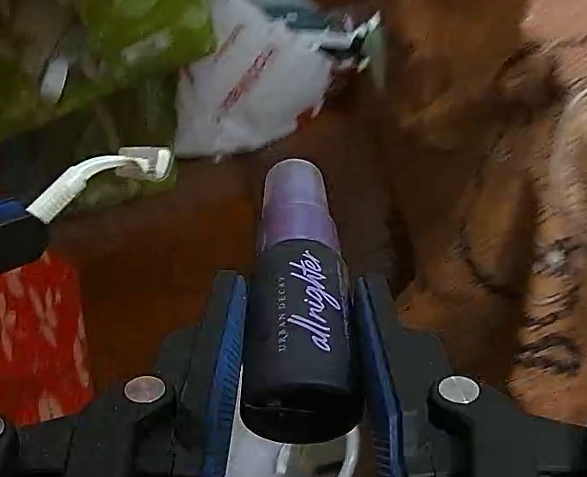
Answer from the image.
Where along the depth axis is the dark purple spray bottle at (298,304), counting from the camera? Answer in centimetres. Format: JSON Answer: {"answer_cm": 10.9}
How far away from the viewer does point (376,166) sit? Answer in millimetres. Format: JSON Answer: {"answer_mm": 890}
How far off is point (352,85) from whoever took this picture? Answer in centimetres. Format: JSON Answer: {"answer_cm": 98.9}
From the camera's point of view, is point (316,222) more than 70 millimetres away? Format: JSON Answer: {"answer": true}
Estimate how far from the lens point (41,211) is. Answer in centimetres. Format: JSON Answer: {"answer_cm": 16.7}
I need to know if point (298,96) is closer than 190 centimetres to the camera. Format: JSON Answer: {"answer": true}
